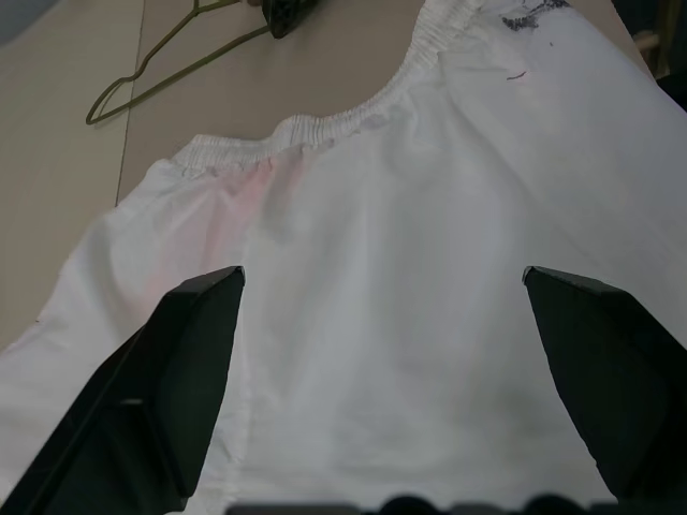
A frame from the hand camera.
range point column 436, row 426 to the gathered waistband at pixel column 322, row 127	0.178 metres.
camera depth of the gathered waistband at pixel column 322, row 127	0.257 metres.
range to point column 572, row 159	0.178 metres.
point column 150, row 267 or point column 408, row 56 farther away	Point column 150, row 267.
